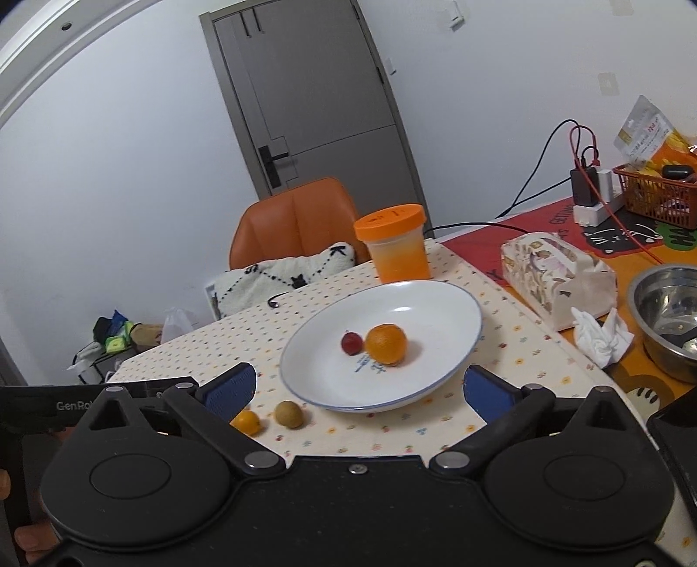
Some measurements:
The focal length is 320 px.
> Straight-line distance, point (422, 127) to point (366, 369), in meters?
The distance is about 1.436 meters.
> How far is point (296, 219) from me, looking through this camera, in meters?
The depth is 1.005 meters.
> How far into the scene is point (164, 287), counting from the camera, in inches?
Approximately 64.9 inches.
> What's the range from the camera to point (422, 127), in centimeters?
Its depth is about 142.5 centimeters.
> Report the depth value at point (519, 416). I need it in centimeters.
Roughly 7.1 centimeters from the viewpoint.
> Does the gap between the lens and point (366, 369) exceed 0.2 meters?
Yep
